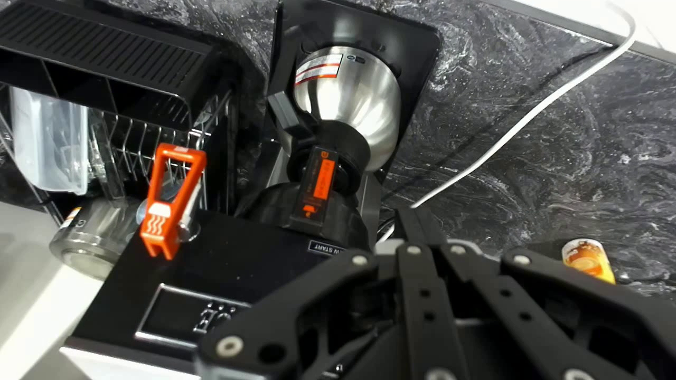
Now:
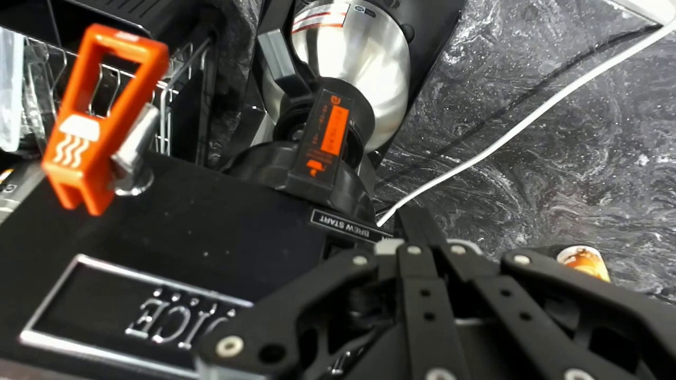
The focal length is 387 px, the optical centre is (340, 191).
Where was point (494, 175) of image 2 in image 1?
[490, 181]
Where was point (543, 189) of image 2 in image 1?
[538, 190]
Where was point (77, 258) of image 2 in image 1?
[160, 286]
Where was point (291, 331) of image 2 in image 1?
on the gripper
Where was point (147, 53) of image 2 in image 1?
[194, 159]
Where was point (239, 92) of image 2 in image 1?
[259, 126]
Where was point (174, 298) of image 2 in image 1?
[220, 308]
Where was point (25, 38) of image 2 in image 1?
[89, 108]
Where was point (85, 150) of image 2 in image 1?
[163, 223]
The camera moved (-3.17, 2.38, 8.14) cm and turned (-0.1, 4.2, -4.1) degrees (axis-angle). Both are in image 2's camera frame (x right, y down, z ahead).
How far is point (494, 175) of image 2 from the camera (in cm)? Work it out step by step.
In image 1: (490, 181)
Lens distortion: small
With the camera's turn undone = (490, 181) rotated by (0.1, -4.2, 4.1) degrees = (459, 190)
Parallax in x = 459 − 494 = -35 px
Pixels from centre = 459 − 340 = 119 px
Depth = (focal length × move right − pixels from centre × move ahead) / parallax = (387 × (-3.17) − 119 × 8.14) / (-35) = (-1226.79 − 968.66) / (-35) = -2195.45 / (-35) = 62.7 cm
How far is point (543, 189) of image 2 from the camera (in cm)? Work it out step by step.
In image 1: (538, 190)
Lens distortion: small
With the camera's turn undone = (538, 190) rotated by (0.1, -4.2, 4.1) degrees = (503, 202)
Parallax in x = 503 − 543 = -40 px
Pixels from centre = 503 − 340 = 163 px
Depth = (focal length × move right − pixels from centre × move ahead) / parallax = (387 × (-3.17) − 163 × 8.14) / (-40) = (-1226.79 − 1326.82) / (-40) = -2553.61 / (-40) = 63.8 cm
